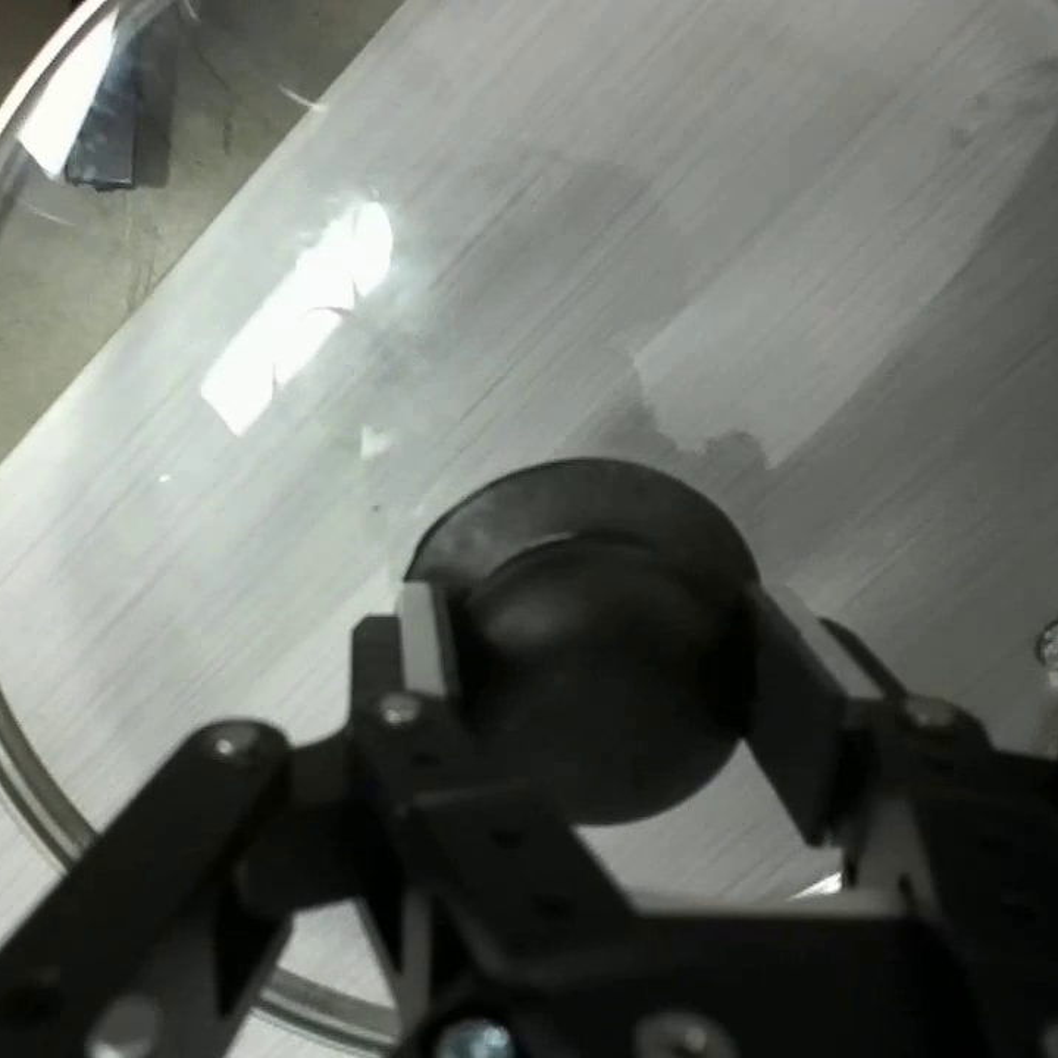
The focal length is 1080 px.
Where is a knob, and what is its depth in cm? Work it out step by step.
Pixel: (603, 691)
Opposite edges: (549, 463), (665, 811)
Size in the image = sqrt((665 - 549)^2 + (811 - 463)^2) = 367 px
True size ≈ 5.4 cm
Distance from the camera = focal length * true size / size in the image = 1080 * 5.4 / 367 = 15.9 cm
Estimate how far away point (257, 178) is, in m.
0.24
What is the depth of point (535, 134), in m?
0.24
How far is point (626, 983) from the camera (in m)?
0.08
